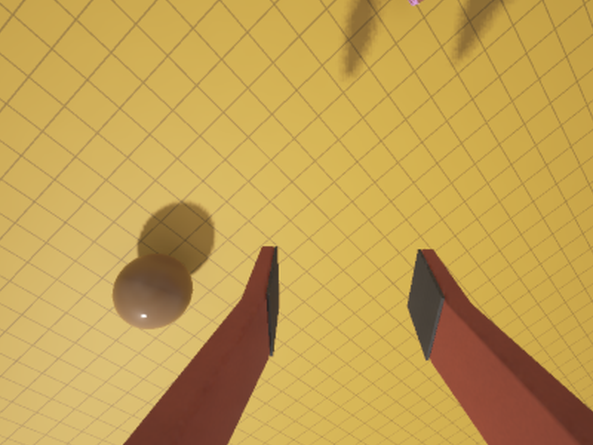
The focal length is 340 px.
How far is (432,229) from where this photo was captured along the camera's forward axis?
0.19 metres

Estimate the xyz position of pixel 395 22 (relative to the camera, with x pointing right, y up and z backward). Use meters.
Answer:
(0.043, 0.087, -0.143)

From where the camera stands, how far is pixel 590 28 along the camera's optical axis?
154mm

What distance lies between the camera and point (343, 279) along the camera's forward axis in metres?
0.20

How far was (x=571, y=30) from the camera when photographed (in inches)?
6.04

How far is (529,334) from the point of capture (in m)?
0.24

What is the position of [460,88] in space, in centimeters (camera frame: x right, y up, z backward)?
(7.9, 6.5, -15.9)

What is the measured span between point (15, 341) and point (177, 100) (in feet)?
0.54

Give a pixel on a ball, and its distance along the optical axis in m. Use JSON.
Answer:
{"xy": [151, 291], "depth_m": 0.151}

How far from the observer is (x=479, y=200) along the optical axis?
189mm

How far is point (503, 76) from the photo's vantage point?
6.27 inches

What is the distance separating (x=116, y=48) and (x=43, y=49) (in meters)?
0.03

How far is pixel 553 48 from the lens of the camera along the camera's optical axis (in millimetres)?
156

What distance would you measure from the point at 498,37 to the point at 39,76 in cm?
20.0
